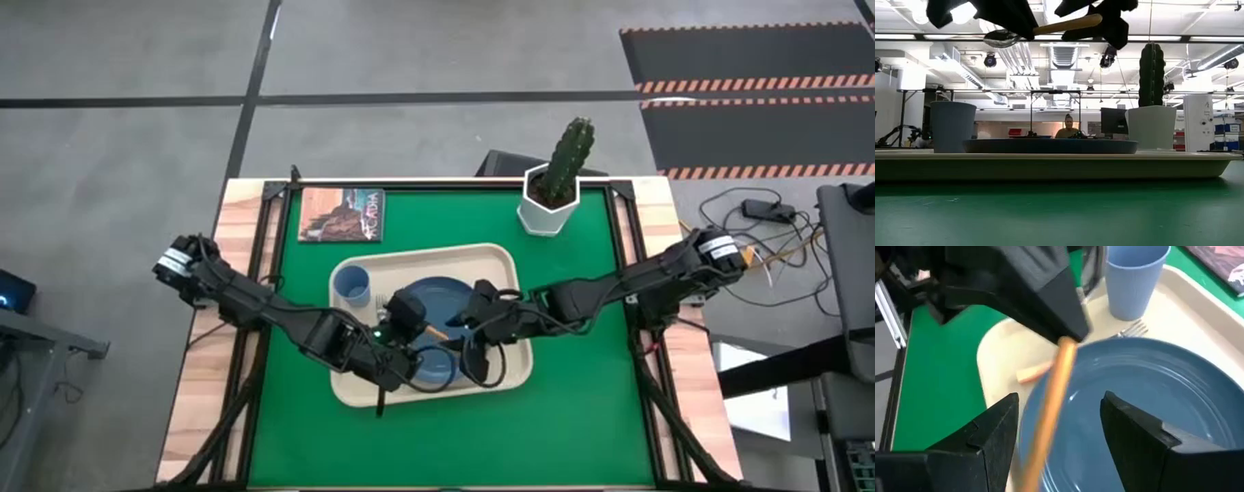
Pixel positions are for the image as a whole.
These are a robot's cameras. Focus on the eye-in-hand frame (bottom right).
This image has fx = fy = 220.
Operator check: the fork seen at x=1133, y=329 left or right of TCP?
Right
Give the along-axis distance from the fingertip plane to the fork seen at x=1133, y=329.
Approximately 24.2 cm
